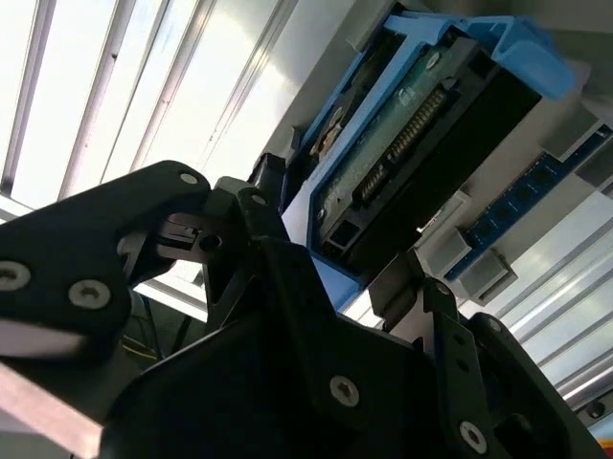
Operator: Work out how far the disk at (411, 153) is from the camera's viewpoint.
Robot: Depth: 10.0 centimetres.
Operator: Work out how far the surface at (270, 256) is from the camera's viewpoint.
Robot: Depth: 8.7 centimetres.
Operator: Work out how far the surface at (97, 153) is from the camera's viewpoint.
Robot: Depth: 26.8 centimetres.
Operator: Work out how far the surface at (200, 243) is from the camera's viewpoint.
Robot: Depth: 10.2 centimetres.
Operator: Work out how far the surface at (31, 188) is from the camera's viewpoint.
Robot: Depth: 28.4 centimetres.
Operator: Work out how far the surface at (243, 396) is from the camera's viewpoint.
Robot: Depth: 6.3 centimetres.
